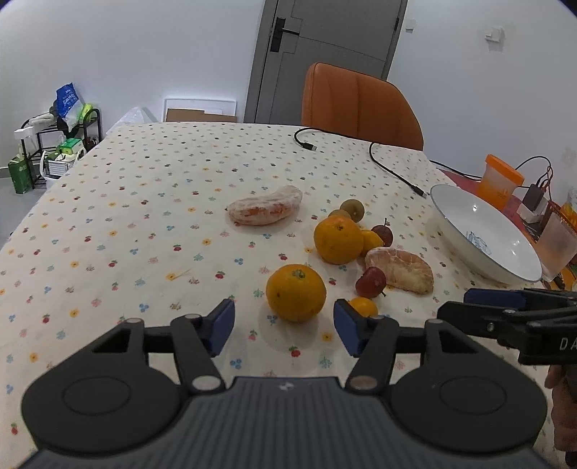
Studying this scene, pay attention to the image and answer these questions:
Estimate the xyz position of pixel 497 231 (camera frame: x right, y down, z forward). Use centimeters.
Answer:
(34.4, -1.5, 33.5)

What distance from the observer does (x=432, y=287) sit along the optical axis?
221 mm

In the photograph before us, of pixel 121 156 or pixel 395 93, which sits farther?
pixel 395 93

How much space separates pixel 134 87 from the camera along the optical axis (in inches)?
50.92

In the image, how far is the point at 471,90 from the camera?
864 millimetres

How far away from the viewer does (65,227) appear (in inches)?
7.69

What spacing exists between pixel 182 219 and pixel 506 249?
44.6cm

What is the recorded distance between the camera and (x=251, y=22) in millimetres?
1191

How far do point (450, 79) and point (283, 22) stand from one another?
993 mm

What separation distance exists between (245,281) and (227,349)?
0.192 ft

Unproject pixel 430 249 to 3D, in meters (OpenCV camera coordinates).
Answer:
(0.167, 0.010, 0.279)

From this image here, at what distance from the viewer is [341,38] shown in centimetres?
130.5

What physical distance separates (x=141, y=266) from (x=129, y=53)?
5.648 ft

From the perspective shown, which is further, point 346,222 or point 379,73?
point 379,73

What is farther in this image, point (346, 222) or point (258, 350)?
point (346, 222)

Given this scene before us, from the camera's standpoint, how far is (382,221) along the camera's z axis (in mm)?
298

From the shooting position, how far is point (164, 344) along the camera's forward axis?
0.086 metres

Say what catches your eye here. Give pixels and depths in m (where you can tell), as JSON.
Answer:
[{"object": "small yellow citrus", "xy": [364, 307]}, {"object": "round orange mandarin", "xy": [296, 292], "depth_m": 0.163}]
